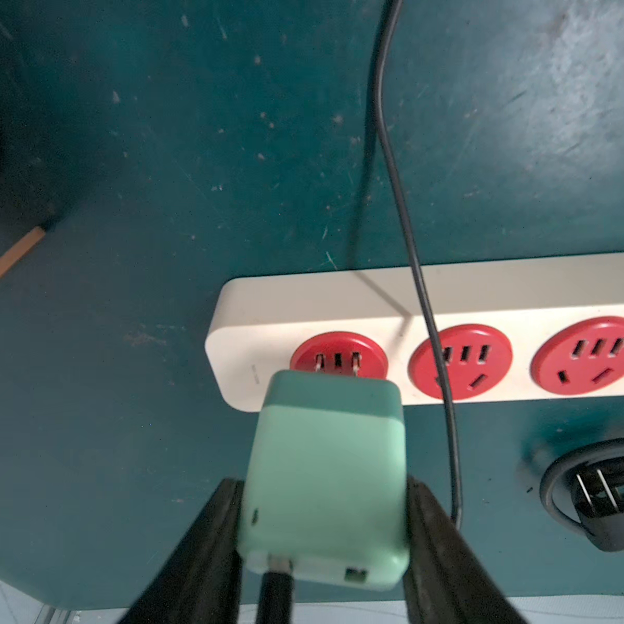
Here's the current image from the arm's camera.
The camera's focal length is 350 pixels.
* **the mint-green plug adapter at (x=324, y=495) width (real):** 3.9 cm
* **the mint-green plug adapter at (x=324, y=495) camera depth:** 8.3 cm
